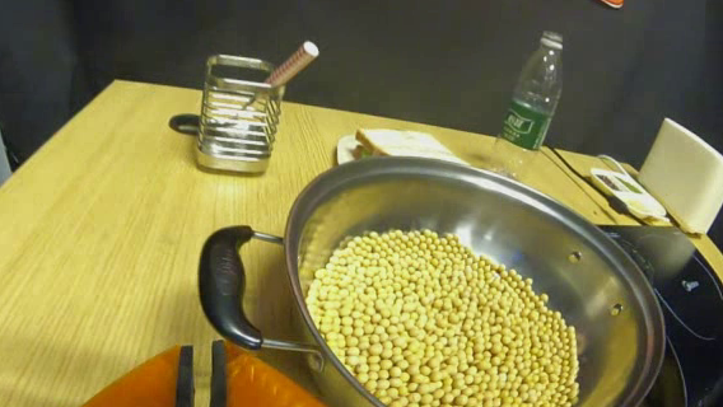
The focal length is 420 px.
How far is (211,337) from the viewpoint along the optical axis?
211 millimetres

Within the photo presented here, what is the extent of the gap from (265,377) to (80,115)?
1.323ft

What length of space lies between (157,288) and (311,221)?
10.6cm

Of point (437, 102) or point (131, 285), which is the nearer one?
point (131, 285)

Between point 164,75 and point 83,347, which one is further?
point 164,75

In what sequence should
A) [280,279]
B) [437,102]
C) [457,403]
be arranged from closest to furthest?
[457,403] < [280,279] < [437,102]

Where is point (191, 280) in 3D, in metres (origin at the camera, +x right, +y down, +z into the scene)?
(-0.104, 0.059, 0.240)

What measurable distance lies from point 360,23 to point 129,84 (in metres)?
0.389

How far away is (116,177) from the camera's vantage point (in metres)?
0.296

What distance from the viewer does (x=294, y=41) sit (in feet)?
2.025

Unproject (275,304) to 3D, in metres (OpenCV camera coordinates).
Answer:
(-0.050, 0.073, 0.247)

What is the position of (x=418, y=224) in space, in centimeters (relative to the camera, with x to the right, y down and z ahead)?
(4.9, 2.0, 34.2)

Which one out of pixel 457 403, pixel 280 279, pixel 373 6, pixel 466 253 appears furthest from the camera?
pixel 373 6

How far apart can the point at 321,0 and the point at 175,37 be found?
10.27 inches

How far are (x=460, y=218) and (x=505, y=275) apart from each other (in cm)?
7.0

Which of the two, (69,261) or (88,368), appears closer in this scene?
(88,368)

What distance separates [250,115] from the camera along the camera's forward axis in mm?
358

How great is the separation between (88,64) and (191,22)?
0.226 metres

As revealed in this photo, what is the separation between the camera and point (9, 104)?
0.501m

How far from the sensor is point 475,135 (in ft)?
2.217

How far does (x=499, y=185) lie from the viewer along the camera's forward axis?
0.346 m

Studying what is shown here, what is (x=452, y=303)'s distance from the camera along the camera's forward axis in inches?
11.01

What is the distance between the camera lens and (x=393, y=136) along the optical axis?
0.479 m
